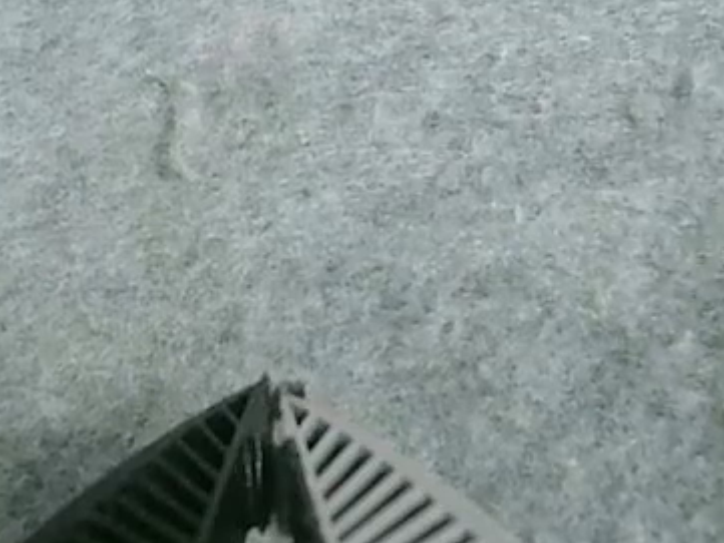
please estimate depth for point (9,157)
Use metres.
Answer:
about 0.272 metres
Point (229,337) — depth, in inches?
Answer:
about 8.8 inches
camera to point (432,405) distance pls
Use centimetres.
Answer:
about 20.5 centimetres
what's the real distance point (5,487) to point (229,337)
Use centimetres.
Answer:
about 6.2 centimetres
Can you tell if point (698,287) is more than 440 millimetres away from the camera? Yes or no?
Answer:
no
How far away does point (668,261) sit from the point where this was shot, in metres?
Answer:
about 0.220 metres
